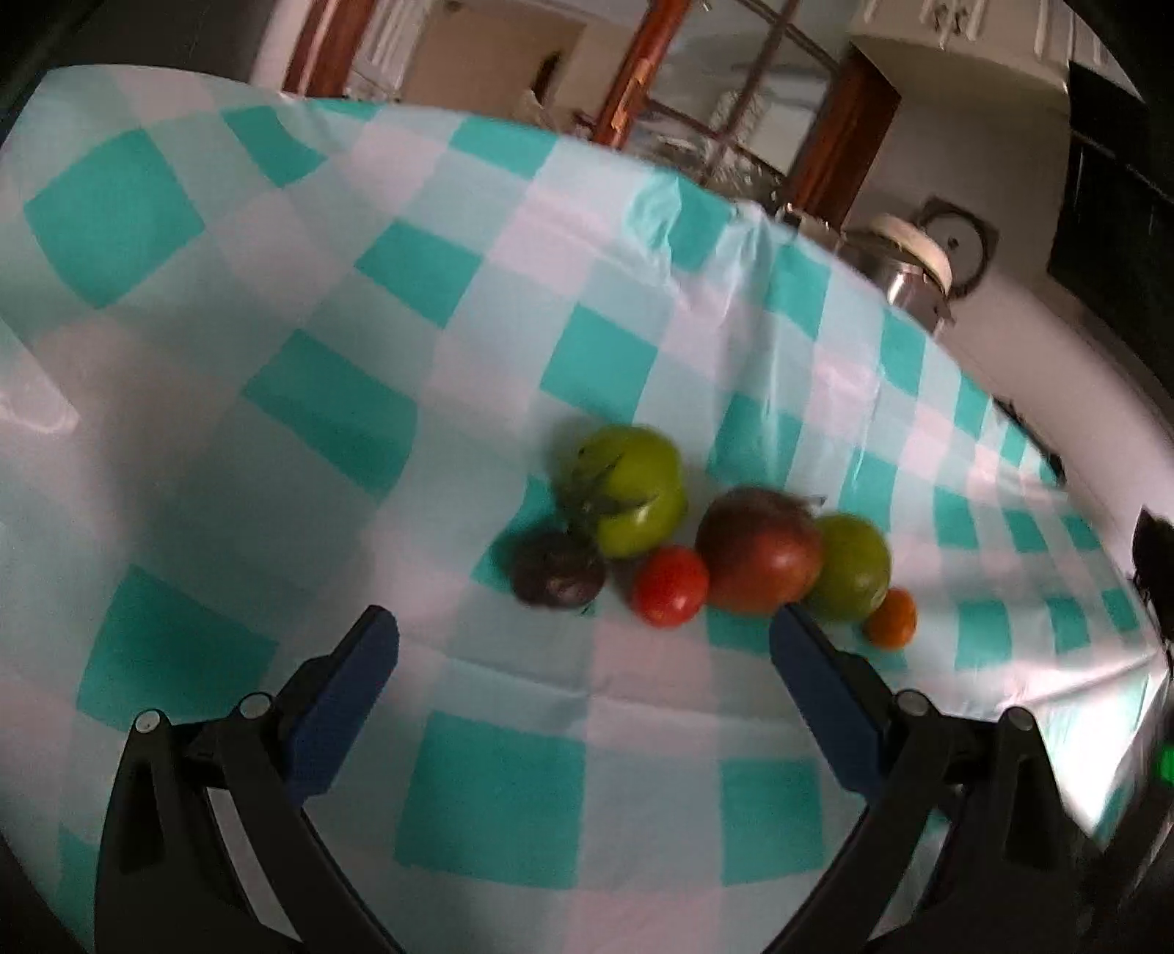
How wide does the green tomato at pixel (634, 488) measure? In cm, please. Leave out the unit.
5.6
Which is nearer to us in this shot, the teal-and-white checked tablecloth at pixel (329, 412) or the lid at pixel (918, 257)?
teal-and-white checked tablecloth
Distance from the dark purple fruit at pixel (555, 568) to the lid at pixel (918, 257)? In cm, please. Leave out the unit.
97.9
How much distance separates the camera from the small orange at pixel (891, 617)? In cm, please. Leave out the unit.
22.0
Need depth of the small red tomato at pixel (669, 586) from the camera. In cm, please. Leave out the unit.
17.9
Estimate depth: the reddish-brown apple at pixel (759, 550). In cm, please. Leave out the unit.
18.4
